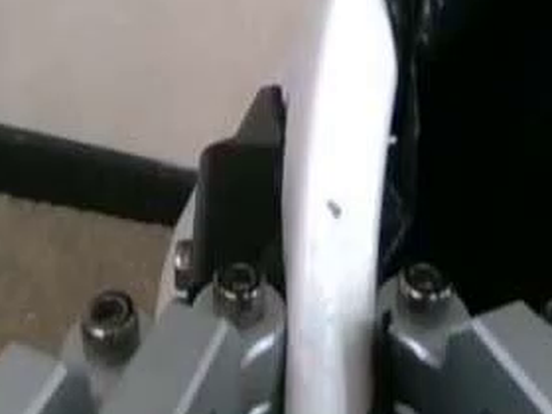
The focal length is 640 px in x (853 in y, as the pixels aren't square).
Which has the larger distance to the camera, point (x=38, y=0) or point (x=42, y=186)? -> I'd go with point (x=42, y=186).
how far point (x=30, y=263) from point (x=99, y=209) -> About 7.1 cm apart.
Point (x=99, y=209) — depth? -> Its depth is about 53.3 cm.
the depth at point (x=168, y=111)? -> Its depth is about 49.3 cm.
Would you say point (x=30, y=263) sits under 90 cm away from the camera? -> yes
